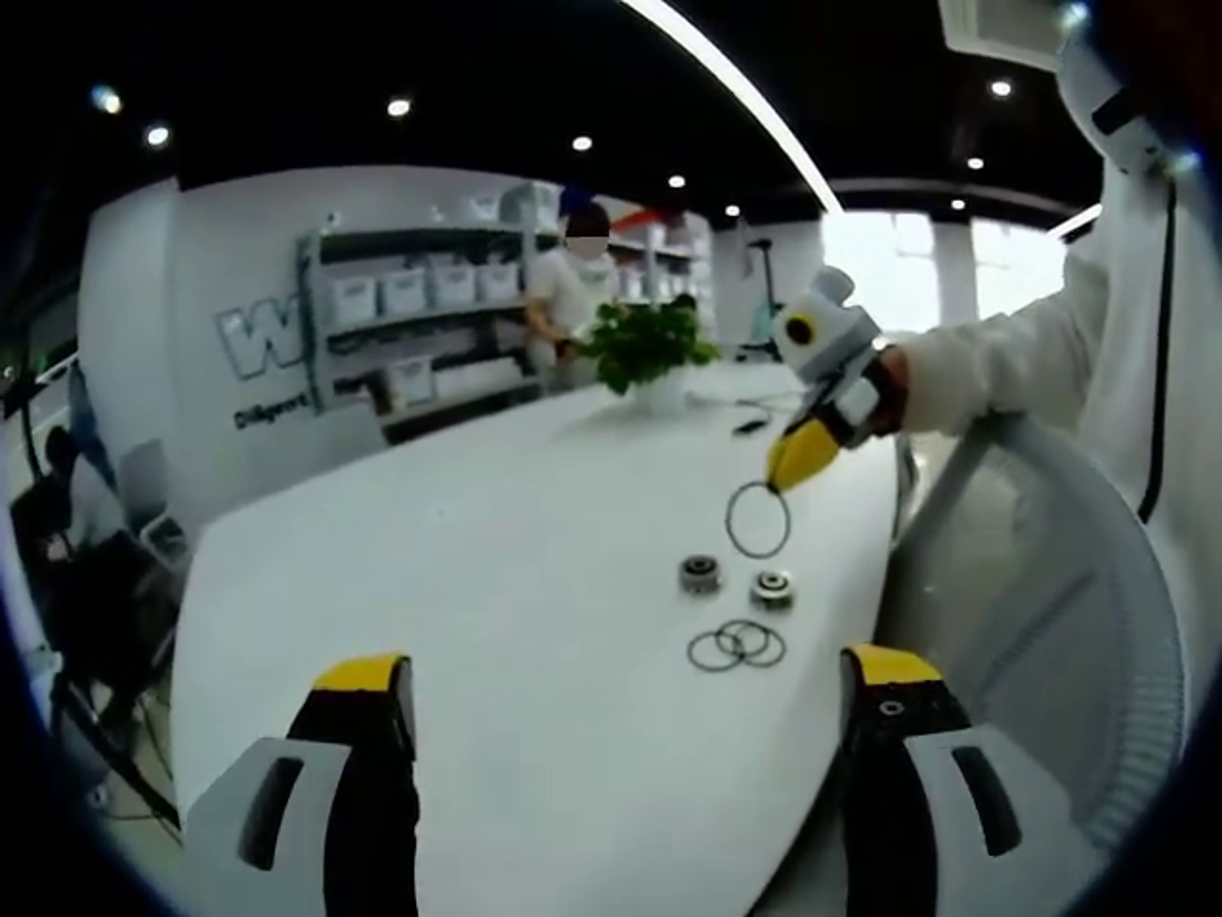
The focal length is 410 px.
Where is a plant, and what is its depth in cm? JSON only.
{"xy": [634, 344], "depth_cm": 95.3}
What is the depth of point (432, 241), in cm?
213.8
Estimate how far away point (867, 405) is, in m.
0.224
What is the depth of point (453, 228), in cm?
200.6
